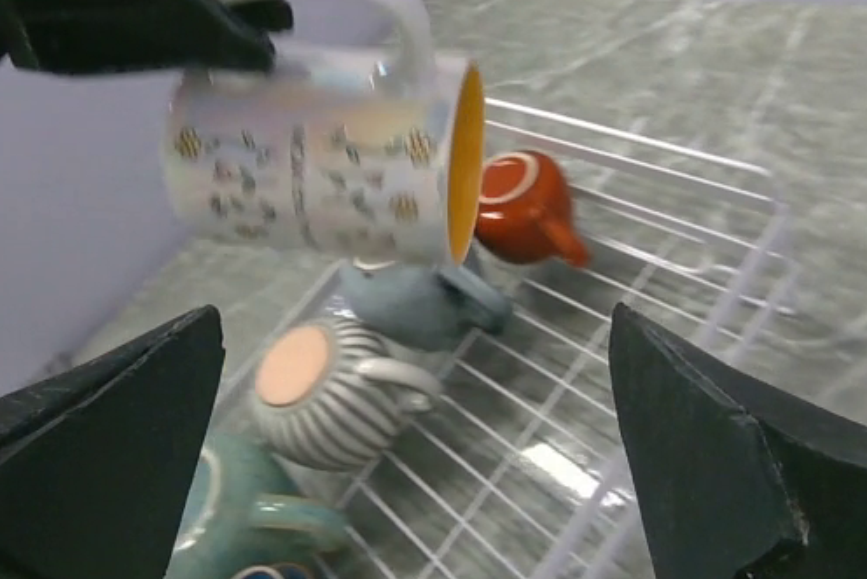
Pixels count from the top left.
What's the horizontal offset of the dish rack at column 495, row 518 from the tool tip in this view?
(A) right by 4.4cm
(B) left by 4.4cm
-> (A)
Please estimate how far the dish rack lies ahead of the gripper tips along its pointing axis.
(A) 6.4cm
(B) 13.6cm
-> (A)
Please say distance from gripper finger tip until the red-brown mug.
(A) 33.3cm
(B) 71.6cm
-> (A)
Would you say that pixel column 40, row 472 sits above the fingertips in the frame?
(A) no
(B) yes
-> (A)
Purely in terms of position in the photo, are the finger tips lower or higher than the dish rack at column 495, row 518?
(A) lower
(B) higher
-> (B)
